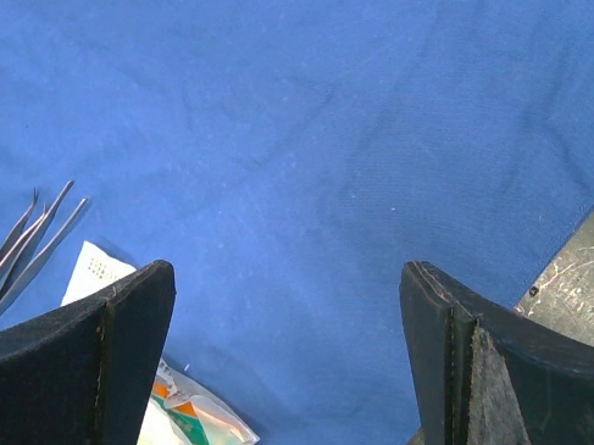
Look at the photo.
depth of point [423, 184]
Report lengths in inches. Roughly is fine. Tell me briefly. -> From the lens, point [423, 184] is about 10 inches away.
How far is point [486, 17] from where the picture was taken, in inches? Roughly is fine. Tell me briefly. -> The distance from the camera to point [486, 17] is 10 inches.
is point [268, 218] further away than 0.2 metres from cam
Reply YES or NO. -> YES.
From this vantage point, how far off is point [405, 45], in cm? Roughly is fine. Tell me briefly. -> Relative to the camera, point [405, 45] sits at a depth of 26 centimetres.
